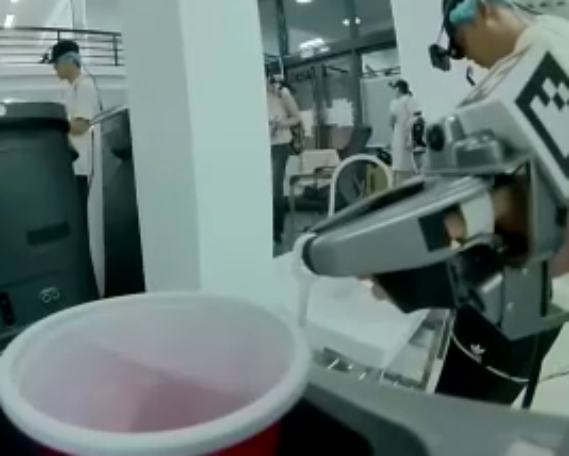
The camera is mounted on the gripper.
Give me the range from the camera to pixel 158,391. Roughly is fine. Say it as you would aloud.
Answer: Seven centimetres.
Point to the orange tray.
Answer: Can't see any orange tray.
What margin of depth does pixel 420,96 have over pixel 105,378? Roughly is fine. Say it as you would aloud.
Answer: Four hundred eighty-nine centimetres.
